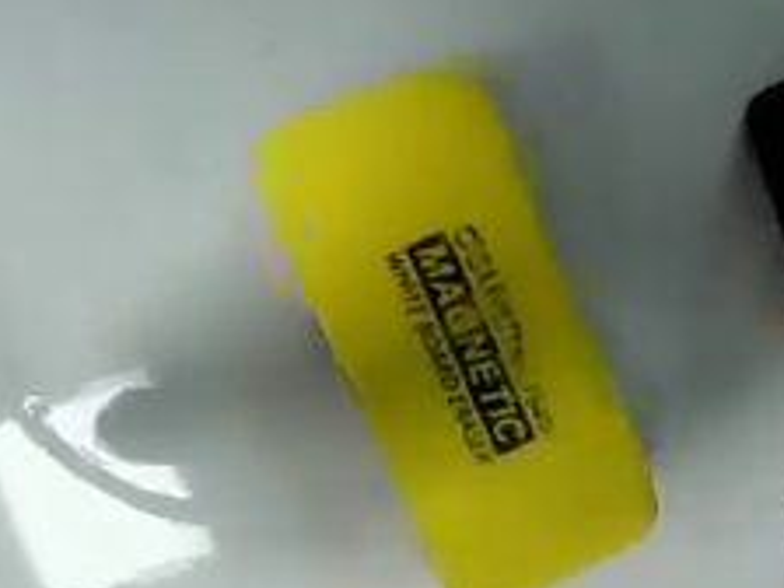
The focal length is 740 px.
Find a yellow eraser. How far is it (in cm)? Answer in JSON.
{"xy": [411, 236], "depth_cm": 14.2}
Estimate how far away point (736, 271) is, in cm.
17.2
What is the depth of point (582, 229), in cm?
17.0
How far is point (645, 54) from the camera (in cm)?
17.6
